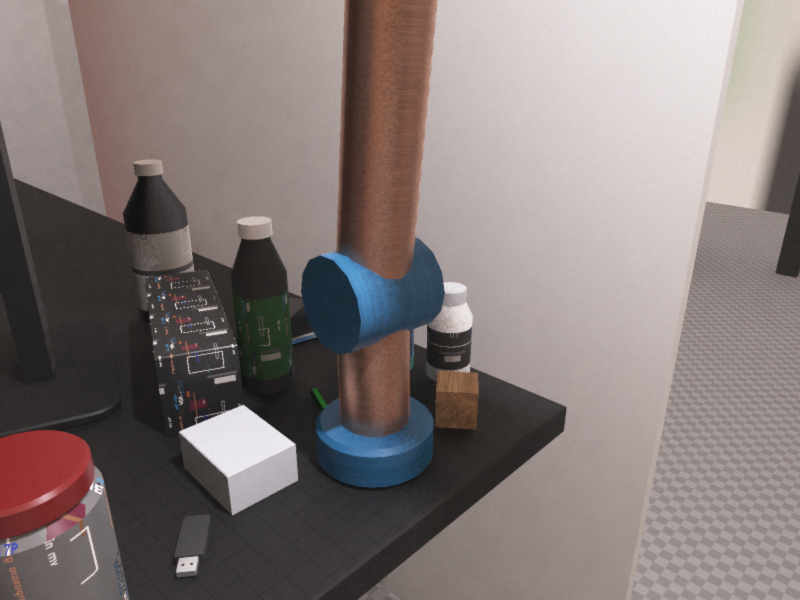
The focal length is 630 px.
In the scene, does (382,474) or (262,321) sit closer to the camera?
(382,474)

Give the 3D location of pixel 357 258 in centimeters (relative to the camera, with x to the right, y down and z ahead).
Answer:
(-2.8, -2.8, 42.3)

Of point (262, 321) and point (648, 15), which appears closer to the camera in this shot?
point (262, 321)

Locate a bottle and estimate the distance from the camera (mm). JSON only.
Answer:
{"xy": [155, 230], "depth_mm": 707}

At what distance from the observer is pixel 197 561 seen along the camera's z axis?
402 millimetres

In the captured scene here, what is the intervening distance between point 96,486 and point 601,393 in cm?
66.2

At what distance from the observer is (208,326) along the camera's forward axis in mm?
566

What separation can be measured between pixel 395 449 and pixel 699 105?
47.6 cm

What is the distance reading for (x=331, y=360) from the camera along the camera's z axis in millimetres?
666

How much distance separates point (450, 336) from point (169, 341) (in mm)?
252

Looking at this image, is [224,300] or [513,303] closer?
[224,300]

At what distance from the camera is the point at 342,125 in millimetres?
399

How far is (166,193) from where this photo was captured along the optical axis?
715 millimetres

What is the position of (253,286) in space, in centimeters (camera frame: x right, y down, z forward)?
(-13.0, -1.2, 56.2)

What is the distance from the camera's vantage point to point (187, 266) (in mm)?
746

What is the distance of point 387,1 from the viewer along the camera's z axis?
0.349 meters

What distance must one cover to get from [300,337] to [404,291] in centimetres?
29.1

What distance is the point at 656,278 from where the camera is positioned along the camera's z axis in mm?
733
